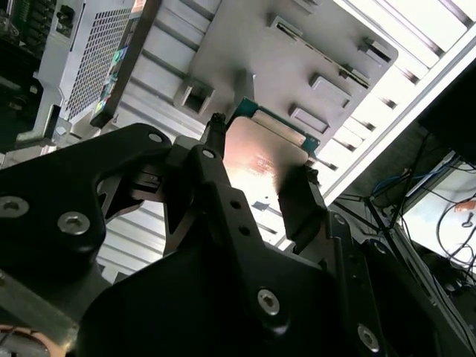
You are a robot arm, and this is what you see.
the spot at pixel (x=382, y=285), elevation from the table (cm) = 33.2
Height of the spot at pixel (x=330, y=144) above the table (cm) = 0.0
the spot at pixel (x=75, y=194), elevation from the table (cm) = 34.0
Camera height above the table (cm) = 39.7
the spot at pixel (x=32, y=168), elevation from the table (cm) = 33.7
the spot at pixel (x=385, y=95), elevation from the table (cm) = 0.0
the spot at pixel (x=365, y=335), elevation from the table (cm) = 36.0
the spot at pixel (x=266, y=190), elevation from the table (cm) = 26.8
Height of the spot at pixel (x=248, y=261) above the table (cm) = 34.9
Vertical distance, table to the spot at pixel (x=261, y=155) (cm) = 26.8
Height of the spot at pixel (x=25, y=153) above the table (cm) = 16.9
